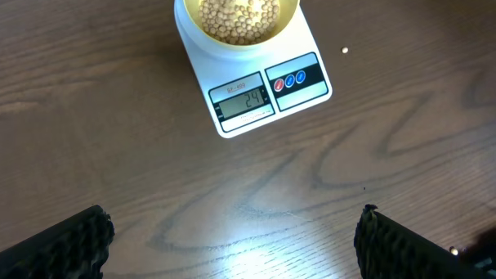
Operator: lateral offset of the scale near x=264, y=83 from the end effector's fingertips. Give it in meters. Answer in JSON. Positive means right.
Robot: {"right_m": 0.034}
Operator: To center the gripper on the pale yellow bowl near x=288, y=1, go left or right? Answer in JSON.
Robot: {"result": "right"}
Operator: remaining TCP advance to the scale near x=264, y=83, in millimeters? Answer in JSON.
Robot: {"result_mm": 244}
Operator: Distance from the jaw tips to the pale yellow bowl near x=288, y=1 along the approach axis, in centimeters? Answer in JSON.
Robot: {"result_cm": 25.1}
